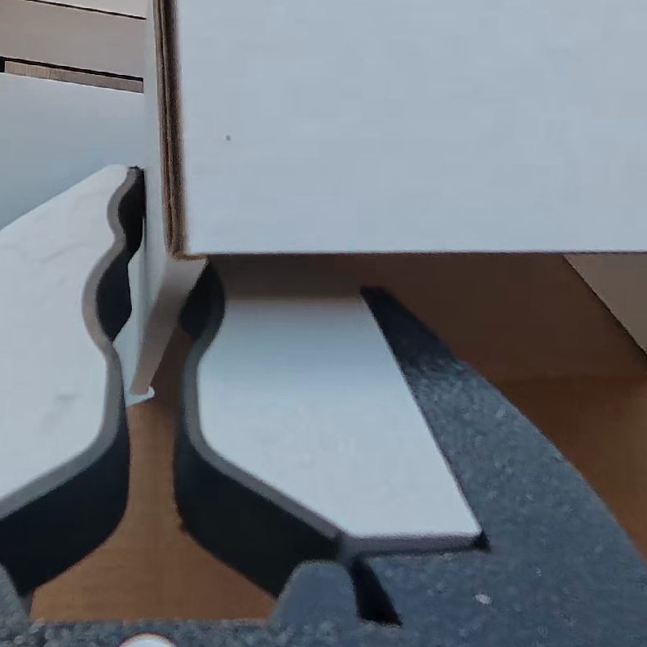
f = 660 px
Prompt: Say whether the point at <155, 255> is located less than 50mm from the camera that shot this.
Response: no

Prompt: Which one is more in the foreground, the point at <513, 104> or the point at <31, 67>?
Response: the point at <513, 104>

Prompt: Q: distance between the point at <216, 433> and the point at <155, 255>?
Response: 38mm

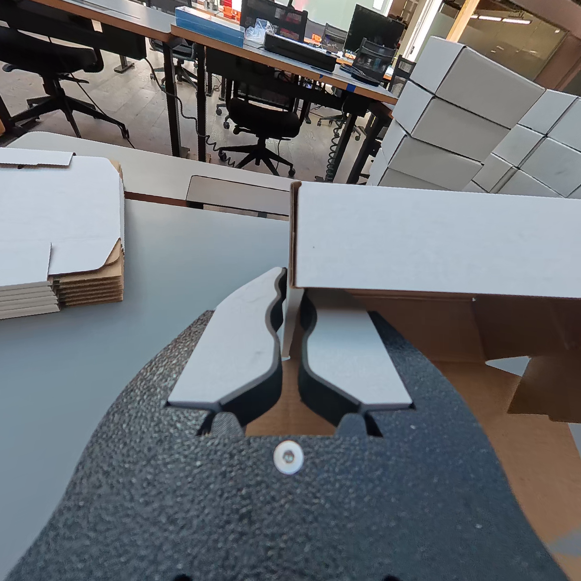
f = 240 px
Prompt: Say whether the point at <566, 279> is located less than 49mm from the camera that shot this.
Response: no

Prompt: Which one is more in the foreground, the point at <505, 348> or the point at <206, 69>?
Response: the point at <505, 348>

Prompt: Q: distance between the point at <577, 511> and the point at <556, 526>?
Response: 20mm

